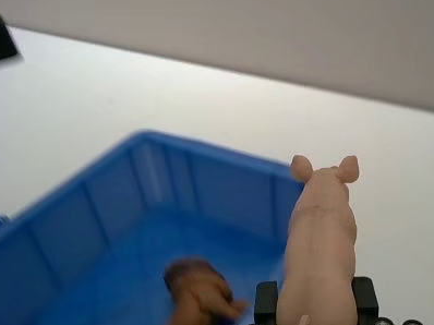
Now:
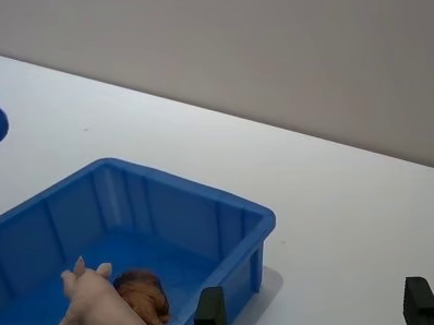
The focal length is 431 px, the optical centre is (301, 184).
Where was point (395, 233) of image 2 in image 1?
out of view
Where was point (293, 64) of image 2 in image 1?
[331, 16]
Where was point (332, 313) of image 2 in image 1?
[403, 291]
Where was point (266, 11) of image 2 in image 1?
out of view
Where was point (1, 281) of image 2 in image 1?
[46, 272]
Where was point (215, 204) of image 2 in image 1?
[269, 177]
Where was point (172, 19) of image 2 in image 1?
out of view
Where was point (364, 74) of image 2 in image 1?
[412, 23]
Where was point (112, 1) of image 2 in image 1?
out of view
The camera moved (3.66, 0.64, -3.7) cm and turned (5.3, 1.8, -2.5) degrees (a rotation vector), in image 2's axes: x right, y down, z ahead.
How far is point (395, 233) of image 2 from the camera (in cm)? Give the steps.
Same point in image 1: out of view, so can't triangulate
Depth by eye ≈ 43.6 cm
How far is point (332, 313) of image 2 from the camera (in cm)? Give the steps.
Same point in image 1: (403, 291)
Lens distortion: small
With the camera's turn undone = (403, 291) rotated by (-5.3, -1.8, 2.5) degrees = (386, 338)
Disparity in x = 386 − 332 = 54 px
Pixels from centre = 386 − 301 = 85 px
Depth = (focal length × move right − pixels from centre × move ahead) ÷ disparity = (431 × 3.66 − 85 × (-3.7)) ÷ 54 = (1577.46 − (-314.5)) ÷ 54 = 1891.96 ÷ 54 = 35.0 cm
